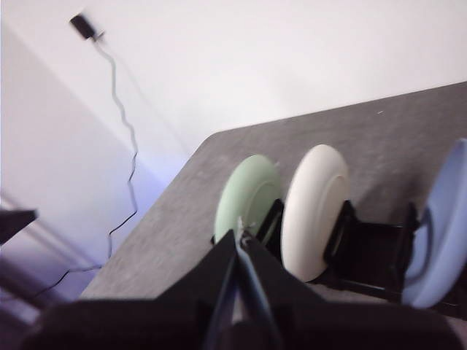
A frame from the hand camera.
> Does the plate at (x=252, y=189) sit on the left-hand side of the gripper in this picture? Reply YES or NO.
NO
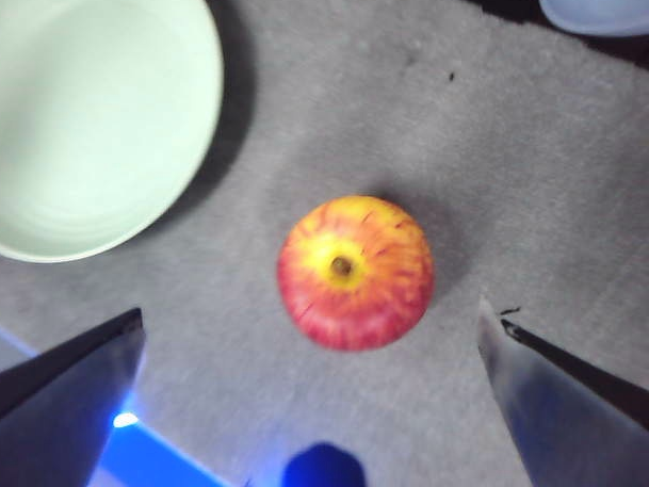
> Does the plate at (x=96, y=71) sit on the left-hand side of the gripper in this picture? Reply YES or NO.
YES
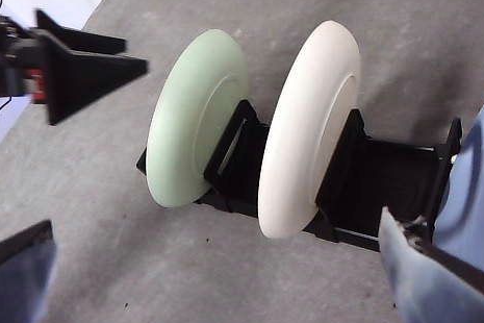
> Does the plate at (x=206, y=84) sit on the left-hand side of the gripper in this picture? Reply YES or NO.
YES
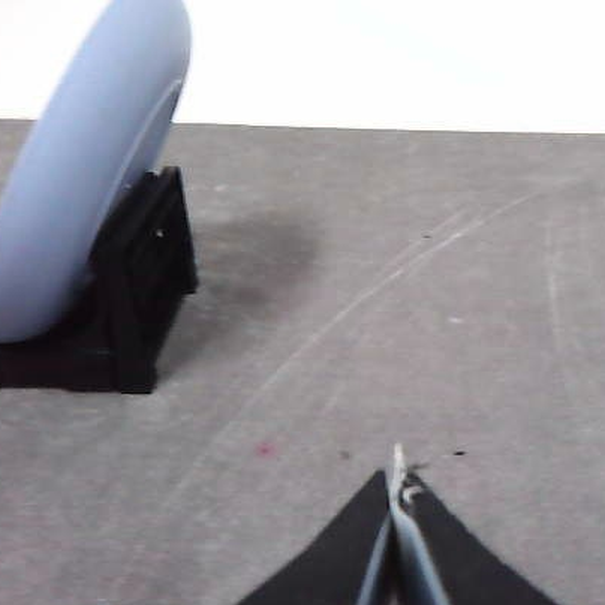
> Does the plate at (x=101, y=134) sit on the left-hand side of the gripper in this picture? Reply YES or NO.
YES
